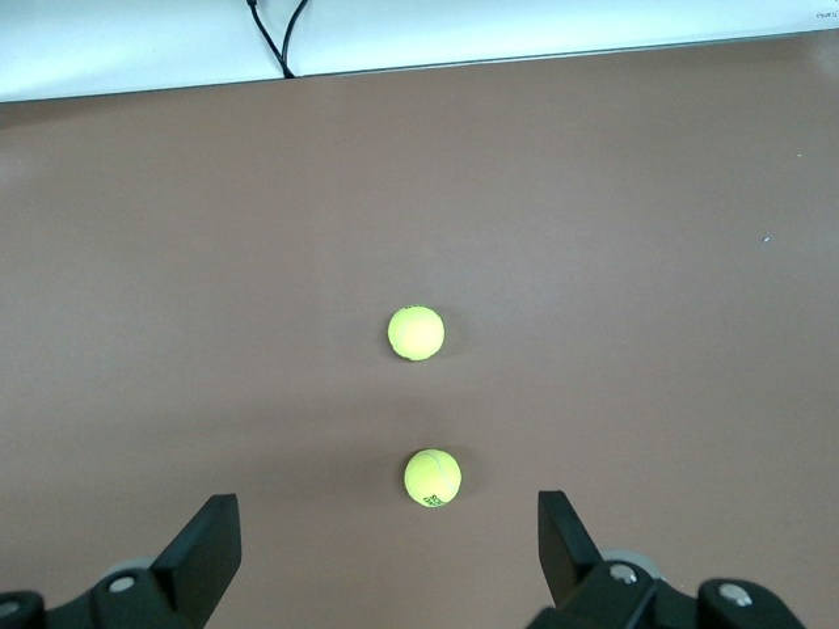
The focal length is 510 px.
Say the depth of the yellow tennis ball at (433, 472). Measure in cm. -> In this image, the depth of the yellow tennis ball at (433, 472) is roughly 58.9 centimeters.
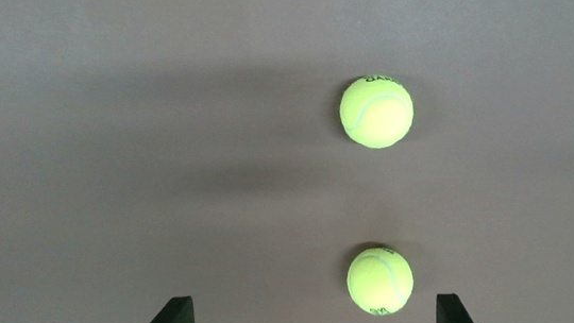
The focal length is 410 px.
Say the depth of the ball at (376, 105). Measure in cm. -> In this image, the depth of the ball at (376, 105) is roughly 35.6 centimeters.
